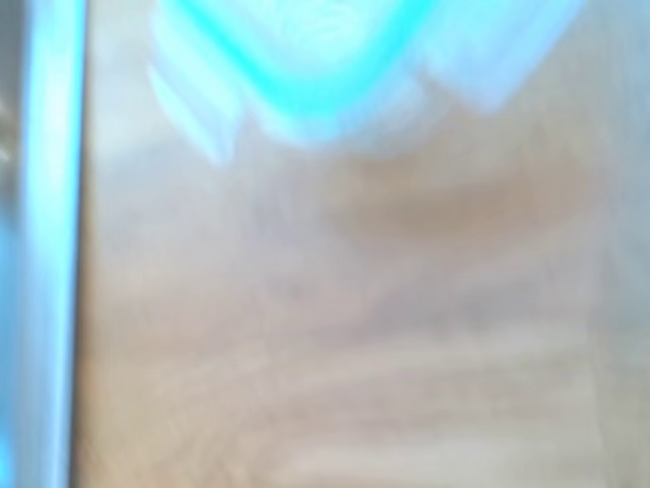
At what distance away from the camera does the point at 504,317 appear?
205 mm

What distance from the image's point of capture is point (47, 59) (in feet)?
1.069

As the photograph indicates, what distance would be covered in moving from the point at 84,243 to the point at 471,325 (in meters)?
0.197

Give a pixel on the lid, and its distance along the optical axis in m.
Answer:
[316, 52], 0.254 m

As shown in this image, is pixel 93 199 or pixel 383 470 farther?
pixel 93 199

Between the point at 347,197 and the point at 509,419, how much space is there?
9.9 cm

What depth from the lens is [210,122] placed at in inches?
10.82

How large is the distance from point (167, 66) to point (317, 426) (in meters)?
0.179

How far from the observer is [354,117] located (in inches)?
9.50

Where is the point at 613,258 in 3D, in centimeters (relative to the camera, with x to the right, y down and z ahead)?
(8.8, 0.3, 19.2)

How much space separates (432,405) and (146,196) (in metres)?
0.163

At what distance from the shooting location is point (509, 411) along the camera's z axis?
201mm

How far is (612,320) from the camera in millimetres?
190

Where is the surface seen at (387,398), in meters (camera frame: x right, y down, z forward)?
(0.020, 0.054, 0.221)

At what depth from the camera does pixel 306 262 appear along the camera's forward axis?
0.244 m

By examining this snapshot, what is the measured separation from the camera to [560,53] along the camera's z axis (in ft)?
0.682

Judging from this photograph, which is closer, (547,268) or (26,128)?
(547,268)

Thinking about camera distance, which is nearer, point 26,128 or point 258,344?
point 258,344
